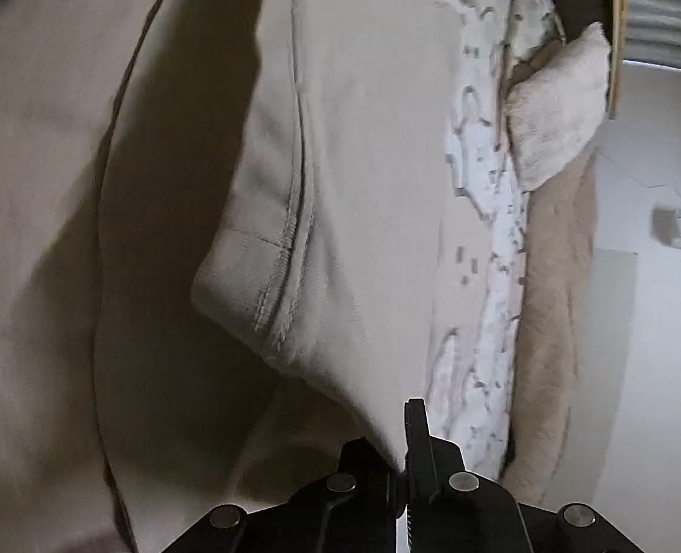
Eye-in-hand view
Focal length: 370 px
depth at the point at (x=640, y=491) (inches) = 35.6
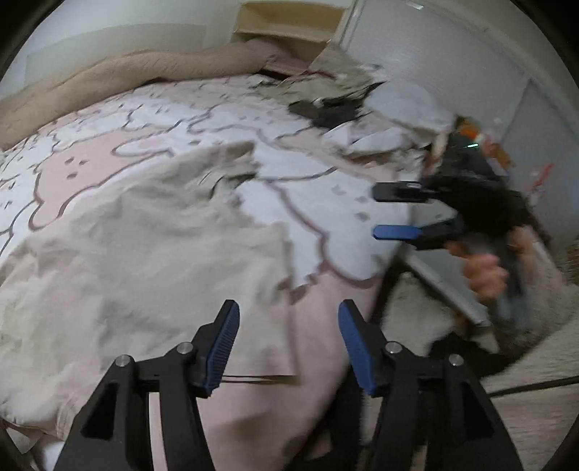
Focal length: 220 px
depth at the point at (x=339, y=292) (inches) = 8.9
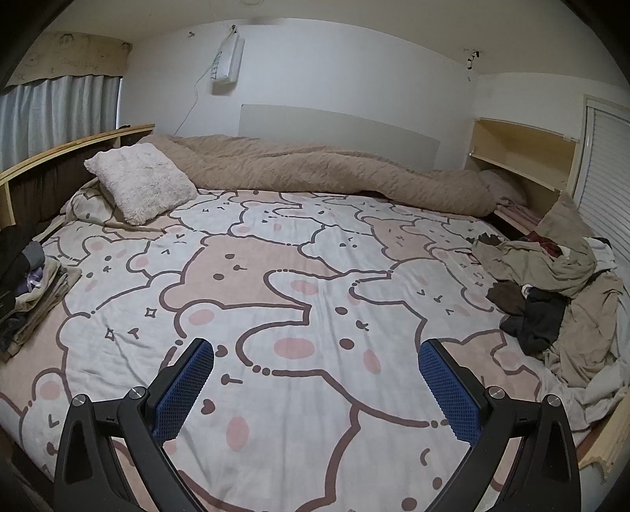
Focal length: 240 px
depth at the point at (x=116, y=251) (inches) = 20.0
